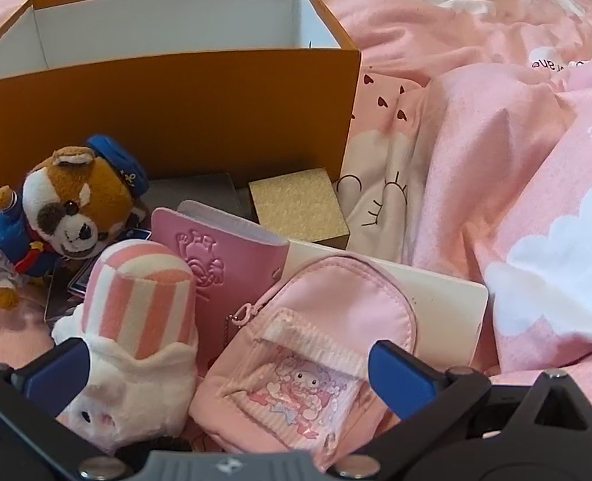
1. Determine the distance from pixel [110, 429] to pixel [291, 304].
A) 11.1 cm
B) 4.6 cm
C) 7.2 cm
A
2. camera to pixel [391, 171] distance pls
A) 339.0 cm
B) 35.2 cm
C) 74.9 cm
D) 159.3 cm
B
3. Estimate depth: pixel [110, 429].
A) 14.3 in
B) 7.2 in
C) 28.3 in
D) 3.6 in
B
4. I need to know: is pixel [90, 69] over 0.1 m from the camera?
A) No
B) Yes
B
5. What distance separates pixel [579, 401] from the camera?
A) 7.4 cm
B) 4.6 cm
A
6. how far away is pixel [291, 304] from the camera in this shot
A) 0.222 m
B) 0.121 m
A
